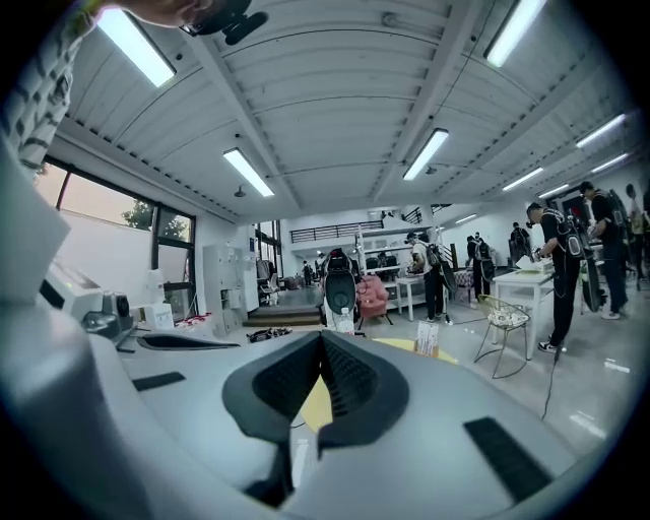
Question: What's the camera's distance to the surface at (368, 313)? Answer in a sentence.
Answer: Along the camera's viewing axis, the surface at (368, 313) is 2.46 m out.

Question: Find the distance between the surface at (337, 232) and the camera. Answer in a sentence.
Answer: The distance from the camera to the surface at (337, 232) is 4.75 m.

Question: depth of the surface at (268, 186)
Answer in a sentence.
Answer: In camera coordinates, the surface at (268, 186) has a depth of 2.25 m.

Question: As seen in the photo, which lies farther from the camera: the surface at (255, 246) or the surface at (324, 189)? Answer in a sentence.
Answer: Looking at the surface at (255, 246) and the surface at (324, 189), the one further back is the surface at (255, 246).

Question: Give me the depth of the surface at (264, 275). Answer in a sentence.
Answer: The range from the camera to the surface at (264, 275) is 4.35 m.

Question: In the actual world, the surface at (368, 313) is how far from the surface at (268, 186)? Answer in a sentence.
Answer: Going straight from the surface at (368, 313) to the surface at (268, 186) covers 2.65 m.

